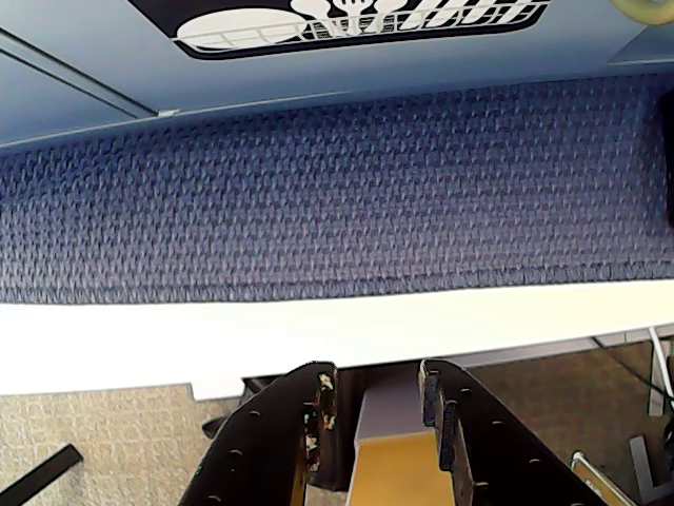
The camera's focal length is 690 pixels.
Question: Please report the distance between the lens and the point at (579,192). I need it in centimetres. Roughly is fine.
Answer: 25

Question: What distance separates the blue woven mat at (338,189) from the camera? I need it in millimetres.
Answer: 257

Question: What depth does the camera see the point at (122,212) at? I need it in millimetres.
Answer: 259

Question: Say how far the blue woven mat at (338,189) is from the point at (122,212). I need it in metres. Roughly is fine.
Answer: 0.08

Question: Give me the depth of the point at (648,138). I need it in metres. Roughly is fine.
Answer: 0.25

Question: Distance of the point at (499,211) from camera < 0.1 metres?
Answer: no

